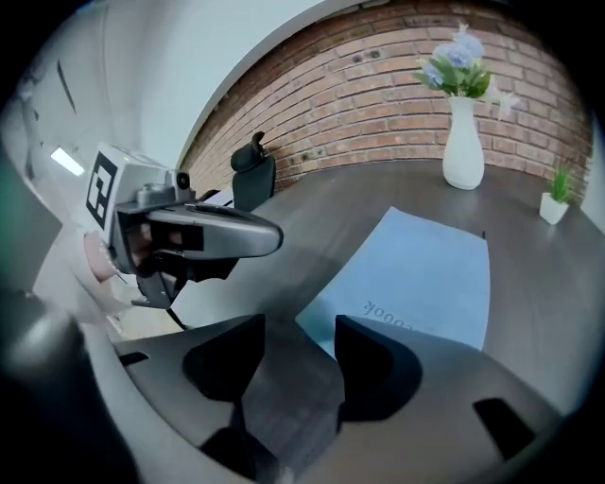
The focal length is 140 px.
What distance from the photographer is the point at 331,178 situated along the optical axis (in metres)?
0.52

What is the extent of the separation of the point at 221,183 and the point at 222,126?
0.61 m

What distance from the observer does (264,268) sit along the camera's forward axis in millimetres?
232

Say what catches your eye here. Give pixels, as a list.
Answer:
- white vase (462, 142)
- brick wall (378, 103)
- tiny potted plant (553, 204)

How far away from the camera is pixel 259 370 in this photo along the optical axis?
113 millimetres

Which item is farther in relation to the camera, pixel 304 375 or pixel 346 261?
pixel 346 261

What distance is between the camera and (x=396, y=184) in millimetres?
310

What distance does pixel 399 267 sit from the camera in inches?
5.48

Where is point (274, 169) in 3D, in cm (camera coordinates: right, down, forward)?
(-10.7, -33.5, 57.4)

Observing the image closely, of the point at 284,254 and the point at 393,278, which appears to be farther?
the point at 284,254

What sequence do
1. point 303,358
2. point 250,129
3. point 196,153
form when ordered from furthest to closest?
point 196,153 → point 250,129 → point 303,358

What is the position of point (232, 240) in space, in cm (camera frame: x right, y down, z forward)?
(-4.9, -0.4, 9.9)

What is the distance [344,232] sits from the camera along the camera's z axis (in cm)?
23.6

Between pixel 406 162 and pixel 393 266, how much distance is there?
0.54 m

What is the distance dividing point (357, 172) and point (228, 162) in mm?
1095

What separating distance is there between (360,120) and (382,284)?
2.186ft

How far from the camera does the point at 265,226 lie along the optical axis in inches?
4.28

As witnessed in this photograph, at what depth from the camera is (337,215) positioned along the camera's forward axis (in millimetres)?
287
